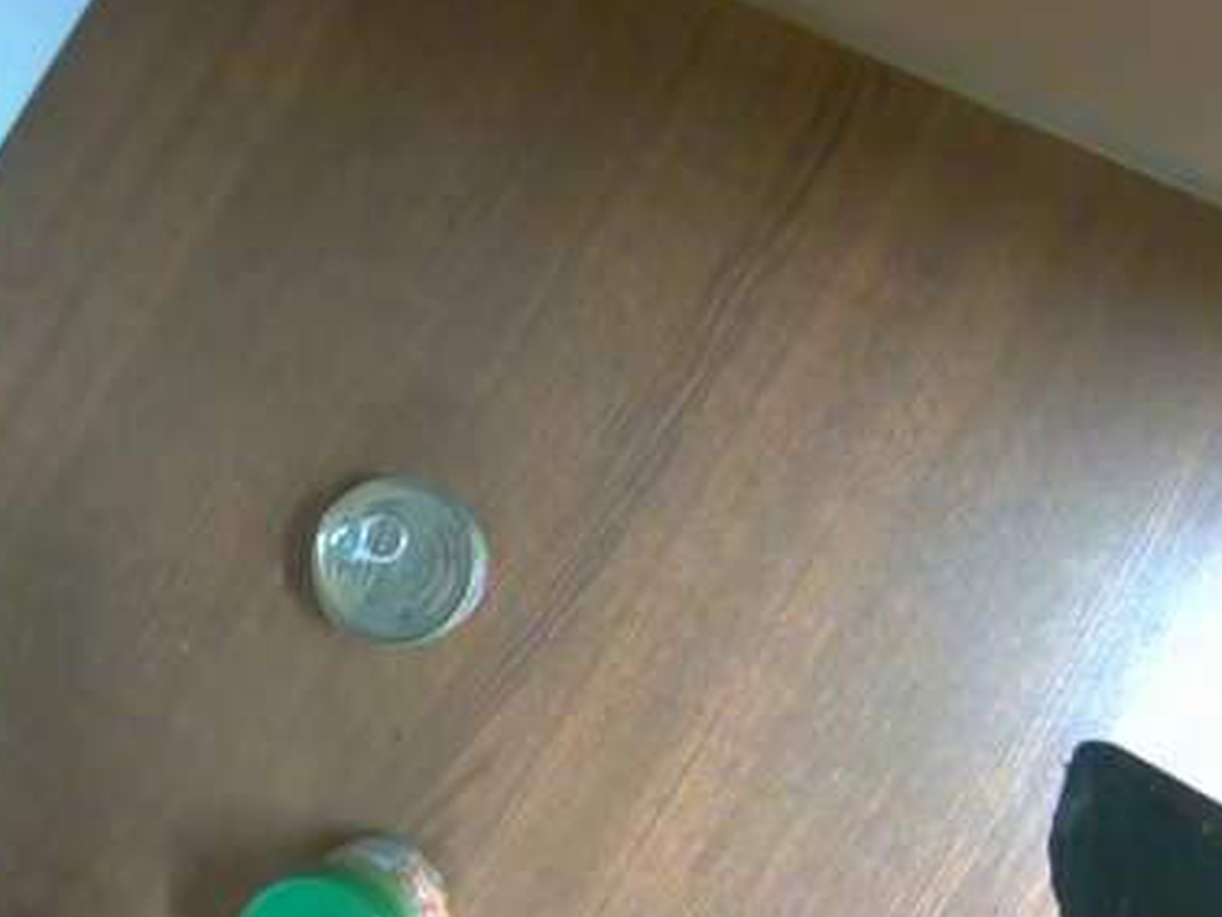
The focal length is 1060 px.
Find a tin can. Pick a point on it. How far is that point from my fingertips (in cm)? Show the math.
Where the fingertips would meet: pixel (514, 800), depth ≈ 9.5 cm
Tin can: pixel (401, 551), depth ≈ 47.5 cm
Ahead = object depth − fingertip depth = 47.5 − 9.5 = 38.0 cm
Right of the fingertips ≈ -5.2 cm
Down from the fingertips ≈ 2.8 cm
Distance = √(ahead² + right² + down²) = √(38.0² + (-5.2)² + 2.8²) = 38.5 cm
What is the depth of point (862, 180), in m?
0.495
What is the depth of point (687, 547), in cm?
48.1
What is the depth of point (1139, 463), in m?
0.448
